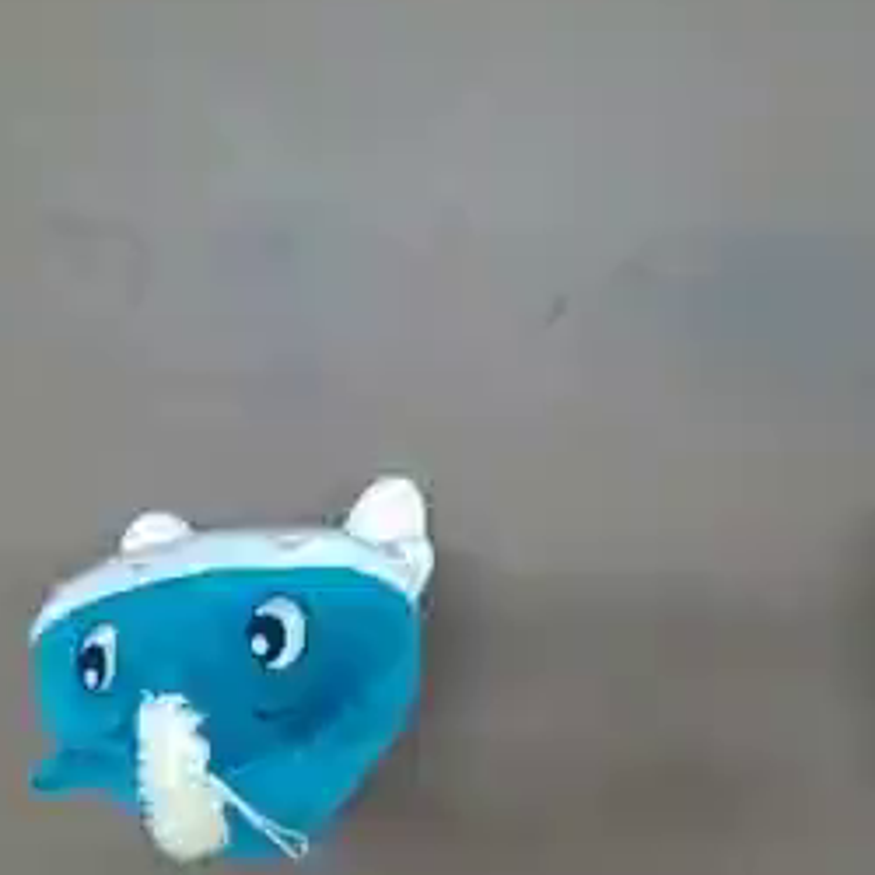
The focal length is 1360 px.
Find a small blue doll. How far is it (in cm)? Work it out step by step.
Location: (225, 670)
Opposite edges: (35, 682), (416, 664)
Size in pixels = sqrt((416 - 35)^2 + (682 - 664)^2) = 381 px
True size: about 13.2 cm
Distance from the camera = focal length * true size / size in pixels = 1360 * 13.2 / 381 = 47.1 cm
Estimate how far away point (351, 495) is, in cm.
60.9
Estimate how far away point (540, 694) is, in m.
0.621
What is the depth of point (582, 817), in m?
0.630
